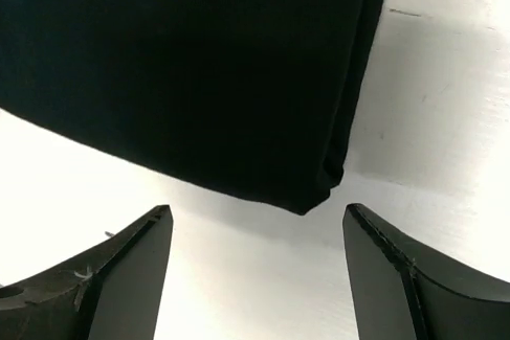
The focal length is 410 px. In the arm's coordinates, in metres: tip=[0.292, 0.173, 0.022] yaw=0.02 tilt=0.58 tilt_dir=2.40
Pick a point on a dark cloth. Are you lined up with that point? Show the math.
Dark cloth: at (186, 36)
Where the gripper would land: (285, 176)
Offset right in the picture: about -0.043 m
Offset up in the picture: about 0.056 m
Picture right, in the arm's axes = (cos(yaw), sin(yaw)) = (cos(0.02), sin(0.02)) = (1.000, 0.020)
Picture up, in the arm's axes = (-sin(yaw), cos(yaw)) = (-0.020, 1.000)
Move = offset right * picture right + offset up * picture up = -0.043 * (1.000, 0.020) + 0.056 * (-0.020, 1.000) = (-0.044, 0.055) m
Target = tip + move = (0.292, 0.173) + (-0.044, 0.055) = (0.248, 0.228) m
Distance to move = sqrt((-0.044)^2 + 0.055^2) = 0.070 m
Lined up (within 0.02 m)? 0.070 >= 0.02, so no
